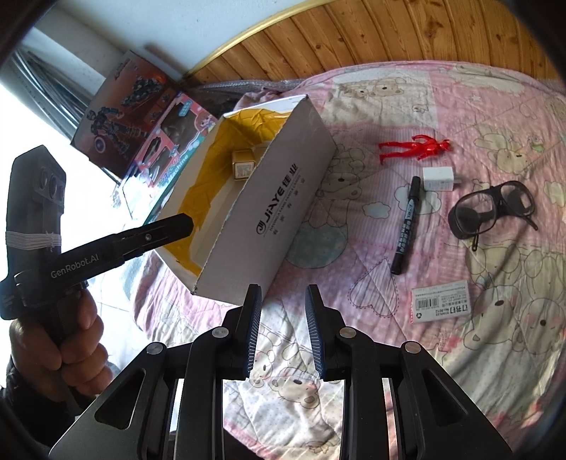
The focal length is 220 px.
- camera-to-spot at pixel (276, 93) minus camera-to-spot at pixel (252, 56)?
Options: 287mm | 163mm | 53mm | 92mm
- 92mm
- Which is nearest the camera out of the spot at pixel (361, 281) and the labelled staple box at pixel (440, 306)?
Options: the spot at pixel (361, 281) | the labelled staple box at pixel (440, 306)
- the labelled staple box at pixel (440, 306)
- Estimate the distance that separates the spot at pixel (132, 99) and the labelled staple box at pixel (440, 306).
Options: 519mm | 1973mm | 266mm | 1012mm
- 1012mm
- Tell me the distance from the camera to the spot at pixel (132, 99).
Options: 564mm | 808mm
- 564mm
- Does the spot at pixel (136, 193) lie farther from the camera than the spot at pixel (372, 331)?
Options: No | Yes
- Yes
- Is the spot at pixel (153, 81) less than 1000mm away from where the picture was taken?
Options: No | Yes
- Yes
